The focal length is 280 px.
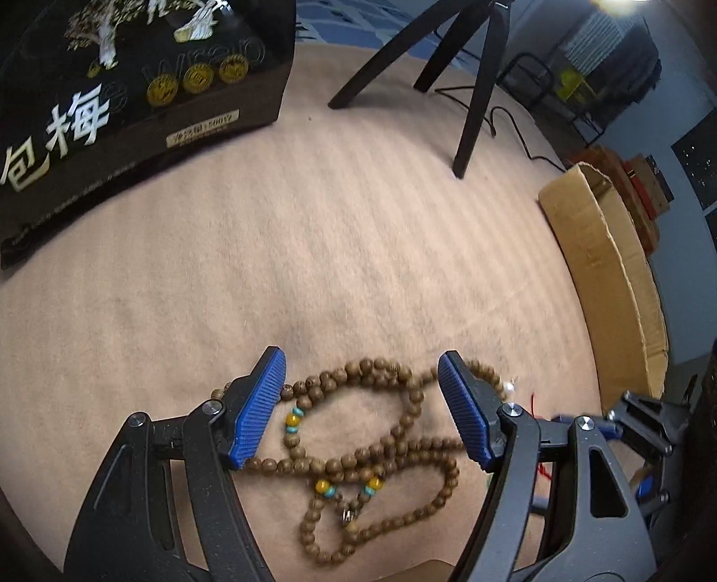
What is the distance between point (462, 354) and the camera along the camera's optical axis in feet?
0.478

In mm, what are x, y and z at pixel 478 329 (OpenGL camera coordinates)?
(73, -29, -155)

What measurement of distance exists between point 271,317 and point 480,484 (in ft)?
0.500

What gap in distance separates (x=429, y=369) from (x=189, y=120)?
0.189 m

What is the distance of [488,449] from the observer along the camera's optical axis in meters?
0.062

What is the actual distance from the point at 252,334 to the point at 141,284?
0.063 meters

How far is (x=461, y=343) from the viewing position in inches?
5.83

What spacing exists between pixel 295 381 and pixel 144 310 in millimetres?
80

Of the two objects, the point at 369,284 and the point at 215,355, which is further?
the point at 369,284

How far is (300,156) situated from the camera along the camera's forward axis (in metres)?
0.161

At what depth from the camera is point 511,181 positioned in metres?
0.236

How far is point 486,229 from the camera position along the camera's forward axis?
19.1 cm

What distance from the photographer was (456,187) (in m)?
0.199

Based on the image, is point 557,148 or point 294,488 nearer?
point 294,488

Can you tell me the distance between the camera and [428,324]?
0.146 meters

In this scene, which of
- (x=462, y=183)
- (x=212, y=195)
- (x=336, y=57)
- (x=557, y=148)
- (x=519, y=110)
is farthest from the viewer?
(x=557, y=148)

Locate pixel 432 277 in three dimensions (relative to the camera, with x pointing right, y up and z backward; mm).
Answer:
(43, 3, -158)

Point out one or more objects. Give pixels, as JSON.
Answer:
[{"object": "long brown wooden bead necklace", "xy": [359, 448]}]
